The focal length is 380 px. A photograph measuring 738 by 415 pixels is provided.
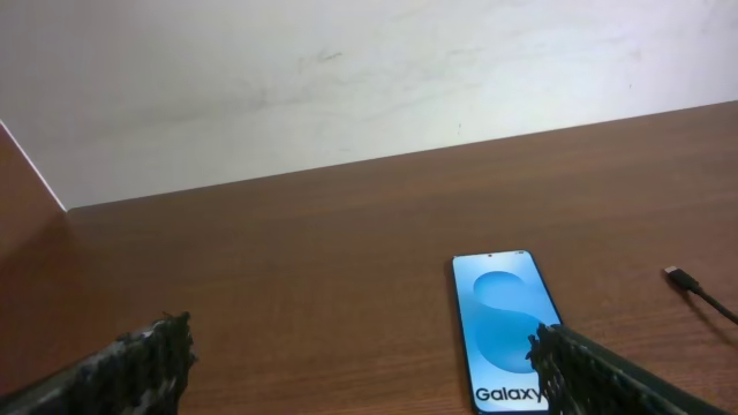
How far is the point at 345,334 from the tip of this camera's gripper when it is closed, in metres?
0.237

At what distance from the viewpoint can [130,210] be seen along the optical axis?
24.46 inches

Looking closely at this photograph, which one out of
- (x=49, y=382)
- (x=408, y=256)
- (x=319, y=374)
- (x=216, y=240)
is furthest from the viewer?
(x=216, y=240)

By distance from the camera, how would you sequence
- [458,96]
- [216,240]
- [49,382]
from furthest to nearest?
[458,96]
[216,240]
[49,382]

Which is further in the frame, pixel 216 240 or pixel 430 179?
pixel 430 179

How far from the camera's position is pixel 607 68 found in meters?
0.560

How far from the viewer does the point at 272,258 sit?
1.424ft

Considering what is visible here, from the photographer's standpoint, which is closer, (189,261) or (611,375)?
(611,375)

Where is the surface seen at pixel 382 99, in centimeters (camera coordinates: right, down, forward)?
(1.9, -16.8, 58.1)

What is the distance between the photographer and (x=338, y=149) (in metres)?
0.624

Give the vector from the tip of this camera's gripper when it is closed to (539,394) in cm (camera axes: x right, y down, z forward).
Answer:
(11.1, 8.8, 14.7)

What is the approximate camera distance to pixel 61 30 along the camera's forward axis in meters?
0.527

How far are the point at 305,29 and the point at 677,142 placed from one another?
0.537 meters

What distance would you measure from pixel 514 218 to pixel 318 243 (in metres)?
0.227

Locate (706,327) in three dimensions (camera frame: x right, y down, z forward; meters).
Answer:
(0.243, 0.087, 0.267)

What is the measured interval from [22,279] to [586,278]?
2.192ft

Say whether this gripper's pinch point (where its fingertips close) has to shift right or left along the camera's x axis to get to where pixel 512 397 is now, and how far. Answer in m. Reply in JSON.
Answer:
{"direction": "right", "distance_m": 0.095}

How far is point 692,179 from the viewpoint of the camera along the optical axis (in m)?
0.425

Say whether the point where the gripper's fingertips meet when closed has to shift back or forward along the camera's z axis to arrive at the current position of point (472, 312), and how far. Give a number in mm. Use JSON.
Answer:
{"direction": "forward", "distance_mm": 214}

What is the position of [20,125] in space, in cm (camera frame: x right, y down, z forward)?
(-56.3, -13.4, 59.7)

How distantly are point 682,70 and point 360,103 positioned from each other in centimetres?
49.2

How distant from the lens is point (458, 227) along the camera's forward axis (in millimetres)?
424

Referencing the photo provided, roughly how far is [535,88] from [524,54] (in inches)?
2.20

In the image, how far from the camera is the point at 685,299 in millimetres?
291

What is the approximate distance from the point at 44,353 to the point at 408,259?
37.0 cm

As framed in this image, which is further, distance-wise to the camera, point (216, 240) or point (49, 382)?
point (216, 240)

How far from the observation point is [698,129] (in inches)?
20.71
